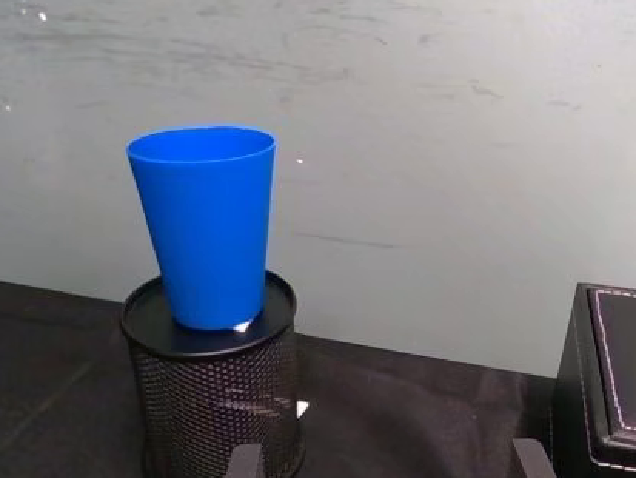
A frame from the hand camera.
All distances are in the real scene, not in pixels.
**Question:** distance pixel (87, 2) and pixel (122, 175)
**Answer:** 20.3 centimeters

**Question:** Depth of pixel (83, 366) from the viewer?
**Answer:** 41.1 centimeters

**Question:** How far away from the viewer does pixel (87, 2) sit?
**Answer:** 69.9 centimeters

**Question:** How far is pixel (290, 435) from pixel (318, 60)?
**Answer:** 43.0 centimeters

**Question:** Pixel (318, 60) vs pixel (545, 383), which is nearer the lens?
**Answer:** pixel (545, 383)

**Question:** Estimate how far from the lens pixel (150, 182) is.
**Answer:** 24.5 centimeters

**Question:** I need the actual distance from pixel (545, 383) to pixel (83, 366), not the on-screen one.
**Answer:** 30.9 centimeters

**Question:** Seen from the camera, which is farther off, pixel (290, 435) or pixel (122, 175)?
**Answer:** pixel (122, 175)

